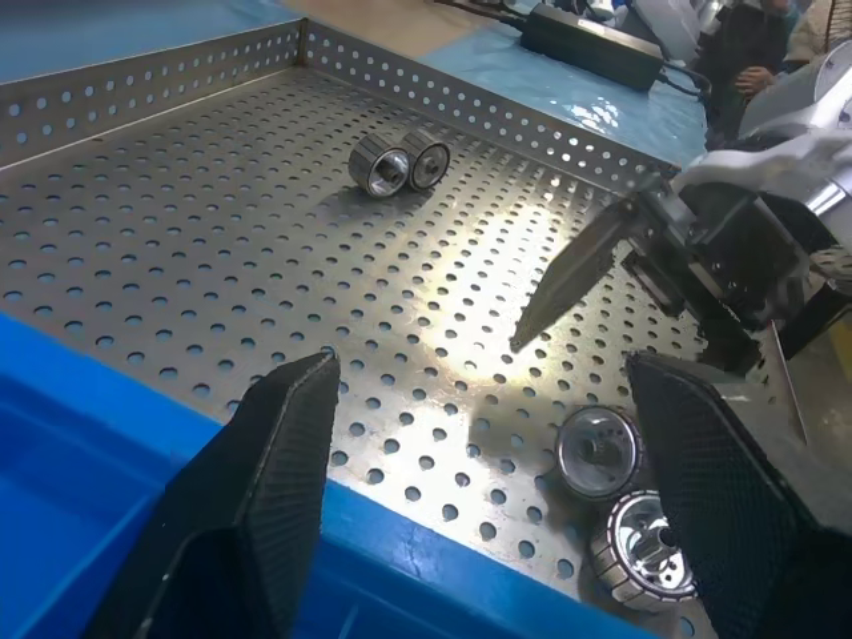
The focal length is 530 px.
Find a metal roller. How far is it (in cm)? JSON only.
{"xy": [380, 165], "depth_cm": 32.5}
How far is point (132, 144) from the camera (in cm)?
30.4
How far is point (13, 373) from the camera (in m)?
0.12
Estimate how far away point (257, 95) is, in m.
0.40
